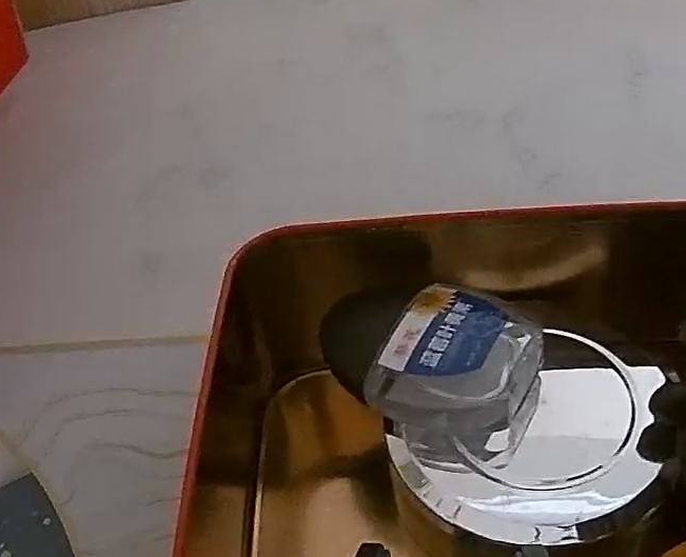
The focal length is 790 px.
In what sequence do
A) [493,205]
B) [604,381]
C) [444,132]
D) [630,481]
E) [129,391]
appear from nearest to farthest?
[630,481], [604,381], [129,391], [493,205], [444,132]

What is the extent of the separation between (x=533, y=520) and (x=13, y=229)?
265mm

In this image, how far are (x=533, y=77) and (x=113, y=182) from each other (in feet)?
0.670

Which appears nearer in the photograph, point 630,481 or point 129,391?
point 630,481

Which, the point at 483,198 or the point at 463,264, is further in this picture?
the point at 483,198

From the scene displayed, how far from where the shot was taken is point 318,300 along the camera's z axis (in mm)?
208

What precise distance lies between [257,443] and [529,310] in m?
0.081

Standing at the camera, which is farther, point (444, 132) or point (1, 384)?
point (444, 132)

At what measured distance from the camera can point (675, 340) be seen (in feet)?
0.702

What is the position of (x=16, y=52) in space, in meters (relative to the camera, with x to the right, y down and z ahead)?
(-0.209, -0.147, 0.459)

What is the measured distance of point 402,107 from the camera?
360mm

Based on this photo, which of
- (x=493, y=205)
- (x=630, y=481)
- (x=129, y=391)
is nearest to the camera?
(x=630, y=481)

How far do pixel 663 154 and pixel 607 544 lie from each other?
8.07 inches

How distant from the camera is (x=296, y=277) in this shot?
202 mm

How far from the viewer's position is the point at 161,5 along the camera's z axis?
50.7cm

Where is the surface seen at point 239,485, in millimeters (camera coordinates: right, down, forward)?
(-25, 49, 183)

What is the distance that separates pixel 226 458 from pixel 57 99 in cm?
32.1

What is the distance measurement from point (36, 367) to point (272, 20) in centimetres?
27.5

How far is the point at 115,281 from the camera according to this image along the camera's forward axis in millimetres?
292

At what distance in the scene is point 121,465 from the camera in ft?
0.746

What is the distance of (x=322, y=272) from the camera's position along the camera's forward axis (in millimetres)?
202

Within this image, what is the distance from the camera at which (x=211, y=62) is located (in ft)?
1.391

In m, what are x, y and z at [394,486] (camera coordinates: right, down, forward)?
(0.012, 0.050, 0.186)
